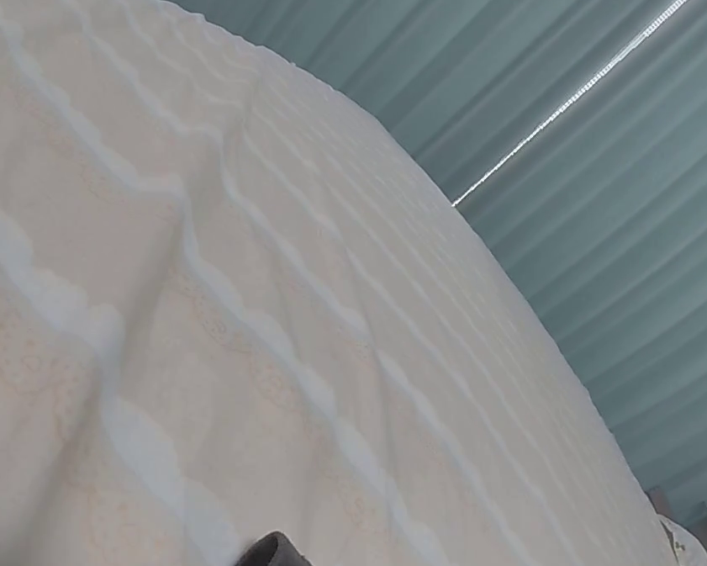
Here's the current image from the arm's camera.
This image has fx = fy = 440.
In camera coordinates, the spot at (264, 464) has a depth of 0.122 metres.
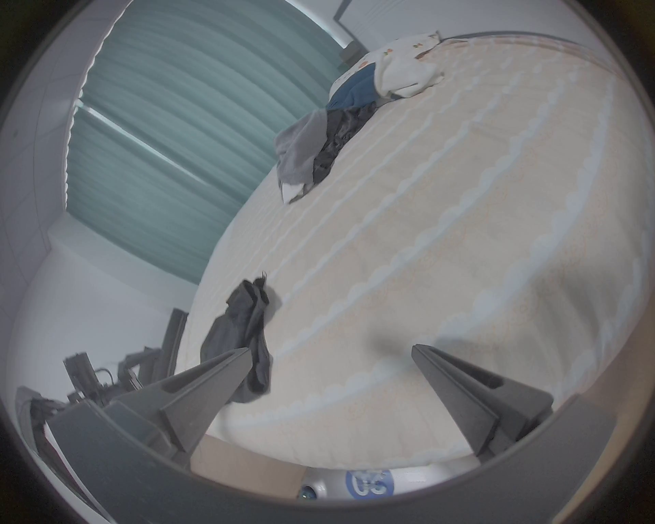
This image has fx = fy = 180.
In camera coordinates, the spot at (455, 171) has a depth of 0.147 metres.
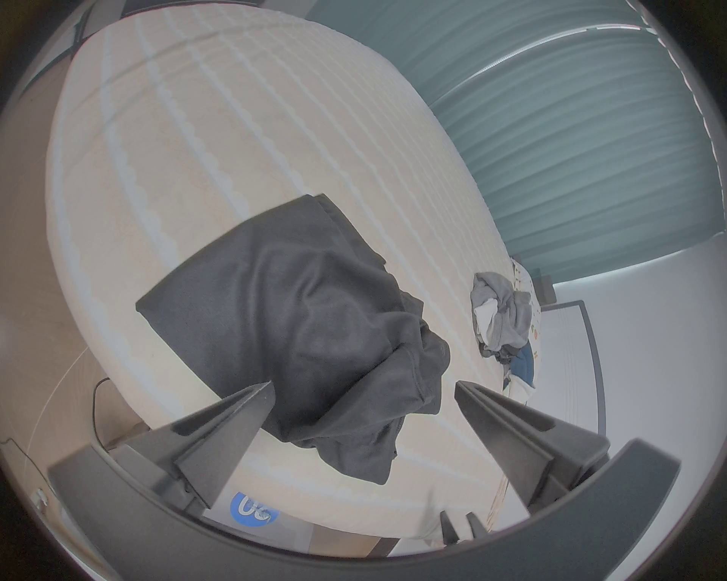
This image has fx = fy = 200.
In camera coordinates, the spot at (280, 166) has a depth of 0.191 metres.
